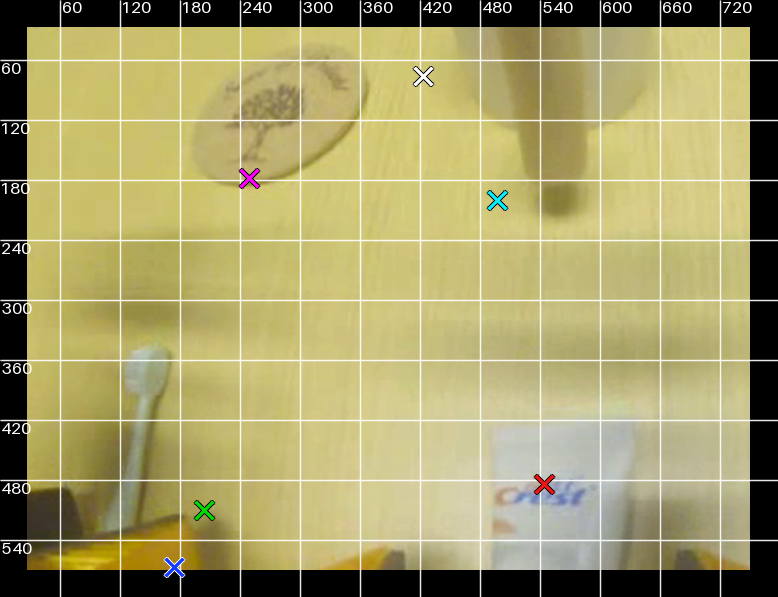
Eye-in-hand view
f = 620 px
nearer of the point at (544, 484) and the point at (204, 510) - the point at (544, 484)
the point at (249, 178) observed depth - 0.26 m
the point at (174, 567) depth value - 0.16 m
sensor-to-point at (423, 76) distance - 0.26 m
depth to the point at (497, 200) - 0.22 m
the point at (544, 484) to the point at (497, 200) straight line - 0.12 m
